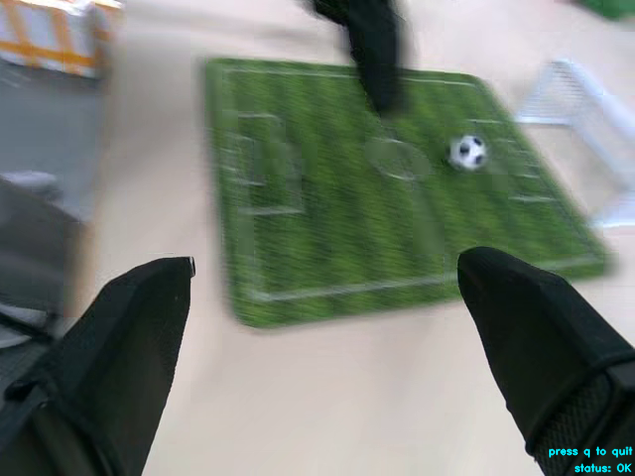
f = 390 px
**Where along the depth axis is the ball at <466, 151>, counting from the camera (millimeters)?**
Somewhere near 251 mm.

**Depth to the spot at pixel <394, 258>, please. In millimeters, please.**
About 206 mm from the camera.

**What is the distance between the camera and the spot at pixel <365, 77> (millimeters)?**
185 mm or so.

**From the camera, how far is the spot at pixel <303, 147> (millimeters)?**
Somewhere near 240 mm.

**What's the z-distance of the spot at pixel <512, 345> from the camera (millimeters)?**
The depth is 79 mm.

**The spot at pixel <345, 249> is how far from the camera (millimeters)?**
I'd say 203 mm.

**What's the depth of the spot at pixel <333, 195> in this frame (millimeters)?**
Roughly 222 mm.

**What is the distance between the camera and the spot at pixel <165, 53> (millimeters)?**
Its depth is about 269 mm.

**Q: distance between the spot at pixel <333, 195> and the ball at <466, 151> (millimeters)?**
Roughly 97 mm in a straight line.

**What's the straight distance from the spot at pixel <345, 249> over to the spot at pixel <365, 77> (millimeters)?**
They're about 84 mm apart.

